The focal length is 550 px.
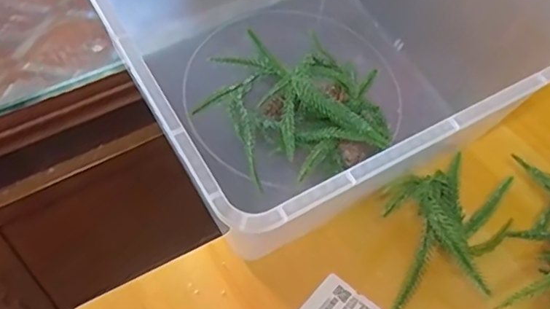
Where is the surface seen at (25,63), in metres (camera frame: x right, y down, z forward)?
(-0.227, -0.082, 0.503)

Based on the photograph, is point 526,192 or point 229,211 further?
point 526,192

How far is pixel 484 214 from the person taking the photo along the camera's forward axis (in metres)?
0.435

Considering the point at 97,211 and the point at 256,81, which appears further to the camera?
the point at 97,211

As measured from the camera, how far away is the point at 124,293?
38.5 centimetres

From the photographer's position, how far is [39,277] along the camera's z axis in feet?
2.255

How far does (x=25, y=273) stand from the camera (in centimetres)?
67.1

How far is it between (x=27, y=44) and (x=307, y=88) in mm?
276

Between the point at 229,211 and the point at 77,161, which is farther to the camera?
the point at 77,161

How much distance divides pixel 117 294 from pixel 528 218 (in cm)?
32.3

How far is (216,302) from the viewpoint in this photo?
391 millimetres

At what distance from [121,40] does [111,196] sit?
0.374 meters

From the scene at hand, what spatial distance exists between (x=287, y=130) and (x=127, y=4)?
187 millimetres

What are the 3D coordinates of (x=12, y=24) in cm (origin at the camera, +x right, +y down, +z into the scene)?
(-25.5, -12.6, 53.8)

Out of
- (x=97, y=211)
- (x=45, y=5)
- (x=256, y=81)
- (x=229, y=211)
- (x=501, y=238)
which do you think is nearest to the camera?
(x=229, y=211)

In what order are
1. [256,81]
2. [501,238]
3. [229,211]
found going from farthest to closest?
1. [256,81]
2. [501,238]
3. [229,211]

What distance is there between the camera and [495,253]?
414mm

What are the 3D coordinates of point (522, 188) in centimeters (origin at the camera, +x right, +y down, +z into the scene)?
(20.5, 2.8, 45.0)

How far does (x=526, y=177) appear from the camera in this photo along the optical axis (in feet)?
1.481

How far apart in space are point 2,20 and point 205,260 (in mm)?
325

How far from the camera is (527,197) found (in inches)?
17.56

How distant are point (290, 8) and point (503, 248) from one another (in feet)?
1.023

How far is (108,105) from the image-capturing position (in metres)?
0.535
